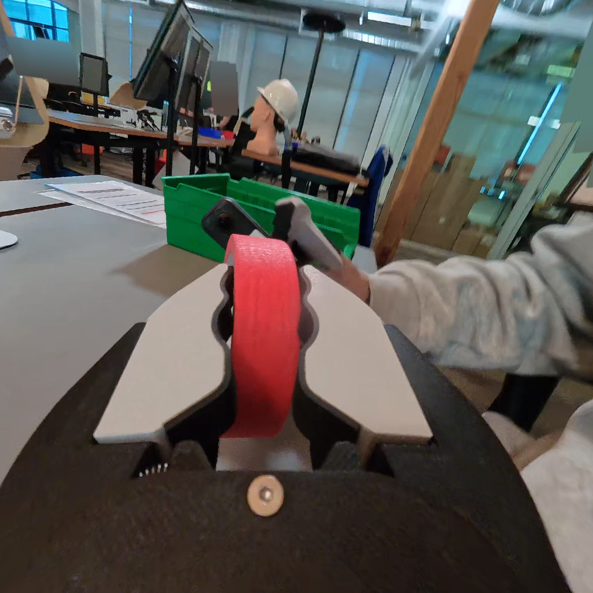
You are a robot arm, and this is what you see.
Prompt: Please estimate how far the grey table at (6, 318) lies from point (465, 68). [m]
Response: about 3.140 m

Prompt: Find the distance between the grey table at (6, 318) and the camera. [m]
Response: about 0.244 m

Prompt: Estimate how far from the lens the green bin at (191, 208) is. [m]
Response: about 0.430 m

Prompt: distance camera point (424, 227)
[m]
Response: about 4.418 m

